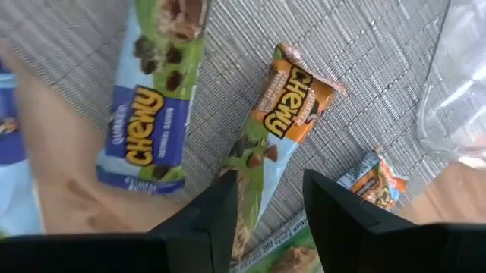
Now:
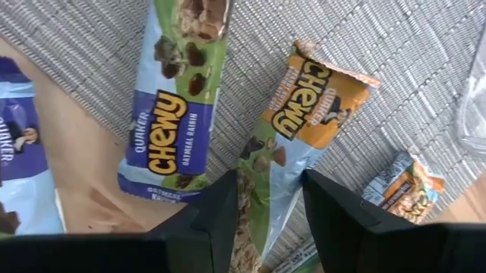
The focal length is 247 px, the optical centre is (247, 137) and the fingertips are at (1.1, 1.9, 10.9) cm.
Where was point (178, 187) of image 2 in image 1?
[154, 178]
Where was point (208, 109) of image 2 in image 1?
[184, 104]
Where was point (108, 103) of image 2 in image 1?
[88, 96]
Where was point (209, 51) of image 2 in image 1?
[186, 50]
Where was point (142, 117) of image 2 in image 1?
[120, 111]
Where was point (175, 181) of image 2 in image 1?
[151, 172]
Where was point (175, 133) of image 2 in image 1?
[152, 126]
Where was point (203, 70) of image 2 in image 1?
[180, 68]
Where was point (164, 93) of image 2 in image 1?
[142, 88]
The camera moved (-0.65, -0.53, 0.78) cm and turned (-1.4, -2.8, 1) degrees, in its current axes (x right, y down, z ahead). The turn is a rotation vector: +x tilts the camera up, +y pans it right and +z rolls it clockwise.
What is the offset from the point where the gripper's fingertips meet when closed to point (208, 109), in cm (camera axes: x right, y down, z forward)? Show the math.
Same point in image 1: (184, 104)
Lens distortion: small
Without the rotation = (184, 104) rotated by (1.4, 2.8, -1) degrees = (196, 99)
Shift in x = 196 - 208 = -12 px
Pixels from centre = 196 - 247 = -51 px
Depth = (focal length * move right - pixels from centre * move ahead) / shift = (247 * (-0.65) - (-51) * 0.78) / (-12) = (-160.55 - (-39.78)) / (-12) = -120.77 / (-12) = 10.1 cm
Right of the camera = (x - centre x) * depth / focal length = (208 - 247) * 10.1 / 247 = -1.6 cm
Down from the camera = (y - centre y) * depth / focal length = (109 - 137) * 10.1 / 247 = -1.1 cm
Offset = (right, down, depth) - fingertips = (-1.6, -1.1, 10.1) - (1.1, 1.9, 10.9) = (-2.7, -3.0, -0.8) cm
Would the fingertips close on that exact spot? no
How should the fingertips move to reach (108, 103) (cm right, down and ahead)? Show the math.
Same point in image 1: (88, 96)
Lens distortion: small
Without the rotation = (88, 96) rotated by (1.4, 2.8, -1) degrees = (103, 94)
Shift in y = 94 - 103 = -9 px, too small to triangulate
Depth by eye ~ 10.7 cm
Right of the camera = (x - centre x) * depth / focal length = (108 - 247) * 10.7 / 247 = -6.0 cm
Down from the camera = (y - centre y) * depth / focal length = (103 - 137) * 10.7 / 247 = -1.5 cm
Offset = (right, down, depth) - fingertips = (-6.0, -1.5, 10.7) - (1.1, 1.9, 10.9) = (-7.1, -3.4, -0.2) cm
Would the fingertips close on that exact spot? no
